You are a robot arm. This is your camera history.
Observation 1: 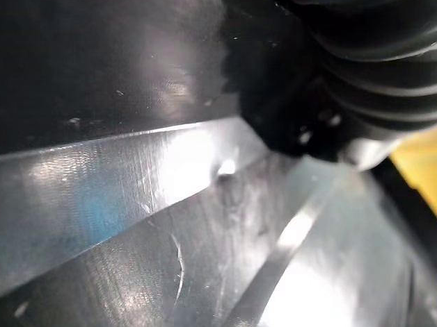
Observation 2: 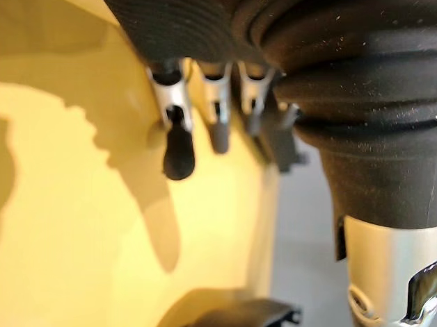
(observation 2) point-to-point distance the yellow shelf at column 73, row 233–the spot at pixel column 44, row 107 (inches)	1.8
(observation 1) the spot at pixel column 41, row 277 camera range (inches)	2.4
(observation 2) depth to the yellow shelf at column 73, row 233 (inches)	3.1
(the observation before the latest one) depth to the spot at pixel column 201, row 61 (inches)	2.8
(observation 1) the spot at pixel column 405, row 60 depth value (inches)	2.2
